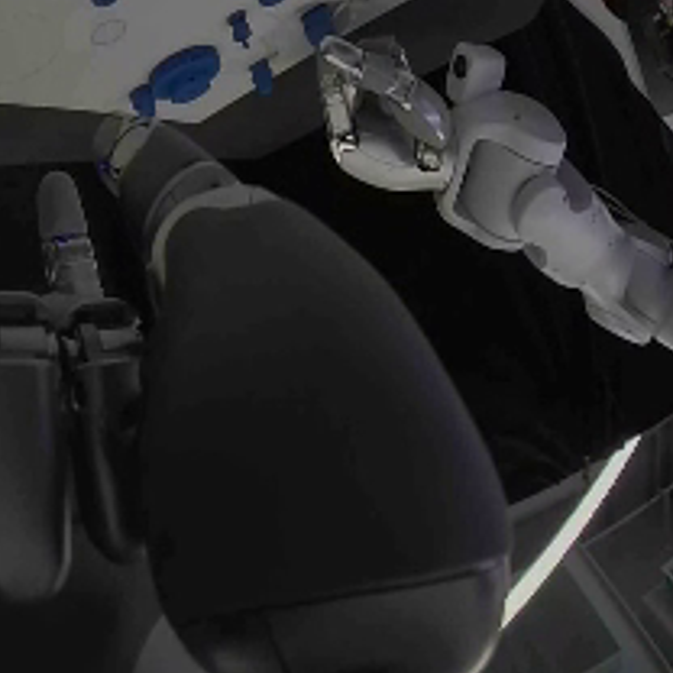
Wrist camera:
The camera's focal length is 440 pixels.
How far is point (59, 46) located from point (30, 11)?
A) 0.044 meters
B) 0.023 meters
A)
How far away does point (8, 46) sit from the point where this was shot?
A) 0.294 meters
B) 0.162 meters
B)
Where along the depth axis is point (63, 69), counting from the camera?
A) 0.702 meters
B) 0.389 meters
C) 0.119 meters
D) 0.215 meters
D)
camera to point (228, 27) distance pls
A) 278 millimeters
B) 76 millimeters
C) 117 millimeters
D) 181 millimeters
A)
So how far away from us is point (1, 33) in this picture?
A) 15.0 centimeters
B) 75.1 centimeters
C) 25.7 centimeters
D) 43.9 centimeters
A)
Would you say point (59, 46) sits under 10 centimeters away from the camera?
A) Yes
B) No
B)
